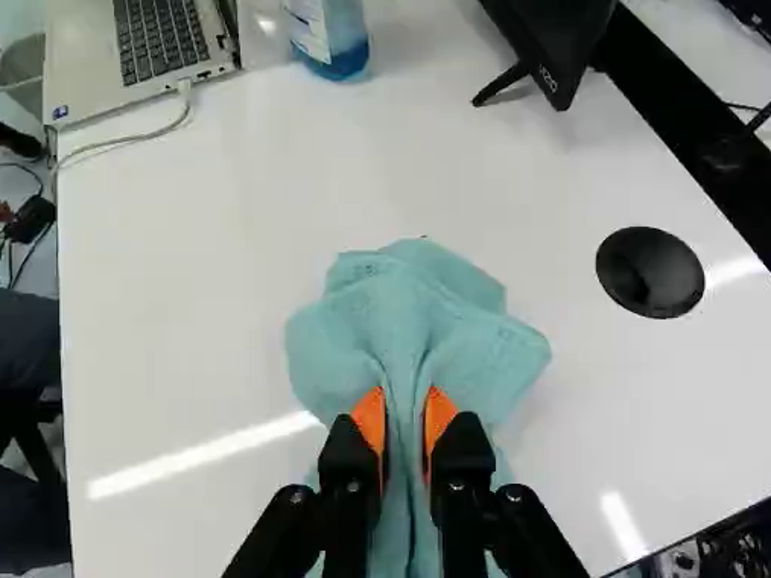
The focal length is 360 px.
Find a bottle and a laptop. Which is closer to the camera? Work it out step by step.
Bottle: at (324, 19), depth ≈ 34.4 cm
Laptop: at (163, 28), depth ≈ 42.8 cm
Compare the depths: 34.4 < 42.8
Answer: bottle
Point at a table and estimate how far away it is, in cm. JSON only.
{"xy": [204, 326], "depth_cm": 30.5}
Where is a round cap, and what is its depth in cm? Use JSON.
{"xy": [650, 271], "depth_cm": 30.8}
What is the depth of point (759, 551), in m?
0.724
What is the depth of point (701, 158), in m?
0.354
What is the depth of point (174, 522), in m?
0.253
